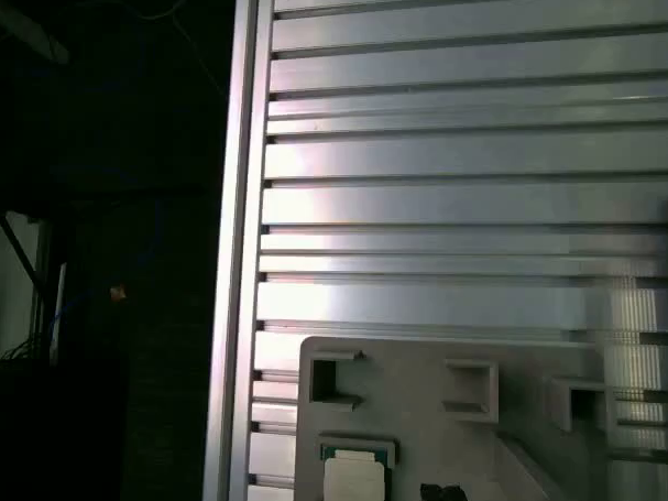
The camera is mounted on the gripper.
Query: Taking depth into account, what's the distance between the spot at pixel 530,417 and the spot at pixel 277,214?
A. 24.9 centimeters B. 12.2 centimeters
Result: A
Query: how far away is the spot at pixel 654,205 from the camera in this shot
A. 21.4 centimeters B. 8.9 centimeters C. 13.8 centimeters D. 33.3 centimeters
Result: D
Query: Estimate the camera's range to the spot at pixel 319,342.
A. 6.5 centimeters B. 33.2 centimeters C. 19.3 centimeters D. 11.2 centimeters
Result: B
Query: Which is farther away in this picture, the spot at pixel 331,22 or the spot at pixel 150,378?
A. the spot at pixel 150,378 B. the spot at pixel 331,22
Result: A
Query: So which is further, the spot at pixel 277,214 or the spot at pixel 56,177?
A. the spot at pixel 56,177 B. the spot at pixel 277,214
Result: A
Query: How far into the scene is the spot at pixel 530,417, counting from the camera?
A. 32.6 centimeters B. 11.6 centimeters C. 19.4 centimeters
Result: A
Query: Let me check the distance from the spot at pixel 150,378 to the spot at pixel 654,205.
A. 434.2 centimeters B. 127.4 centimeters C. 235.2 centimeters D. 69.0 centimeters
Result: B
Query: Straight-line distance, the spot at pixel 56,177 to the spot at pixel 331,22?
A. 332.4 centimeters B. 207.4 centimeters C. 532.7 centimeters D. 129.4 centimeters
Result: D
